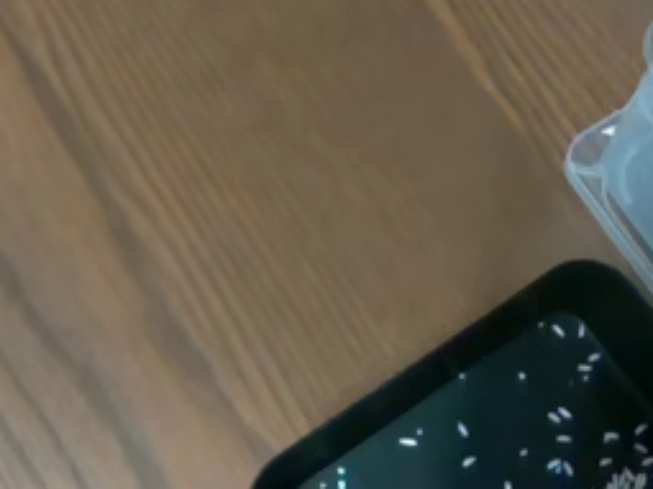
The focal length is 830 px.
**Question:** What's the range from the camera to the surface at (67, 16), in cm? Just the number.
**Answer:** 42.9

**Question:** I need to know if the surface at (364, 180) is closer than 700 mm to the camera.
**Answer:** Yes.

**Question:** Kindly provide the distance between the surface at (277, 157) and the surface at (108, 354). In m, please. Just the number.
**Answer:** 0.119

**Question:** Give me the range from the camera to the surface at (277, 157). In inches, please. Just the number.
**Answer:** 15.8

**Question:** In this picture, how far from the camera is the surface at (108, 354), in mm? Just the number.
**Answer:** 361

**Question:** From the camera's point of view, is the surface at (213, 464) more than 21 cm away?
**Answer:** Yes.

